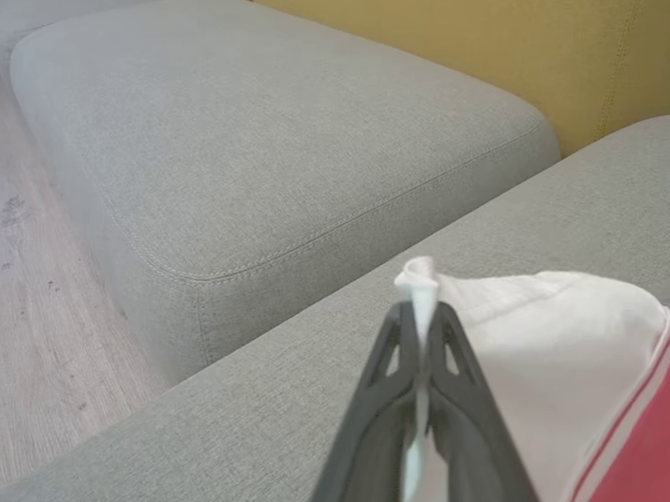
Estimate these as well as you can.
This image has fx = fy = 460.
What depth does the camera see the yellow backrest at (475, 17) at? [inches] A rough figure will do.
28in.
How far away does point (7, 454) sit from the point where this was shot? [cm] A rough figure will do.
71cm.
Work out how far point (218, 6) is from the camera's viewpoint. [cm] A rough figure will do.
113cm.
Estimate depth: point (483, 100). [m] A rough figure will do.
0.61m.
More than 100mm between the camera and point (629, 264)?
Yes.
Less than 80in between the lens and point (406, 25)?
Yes.
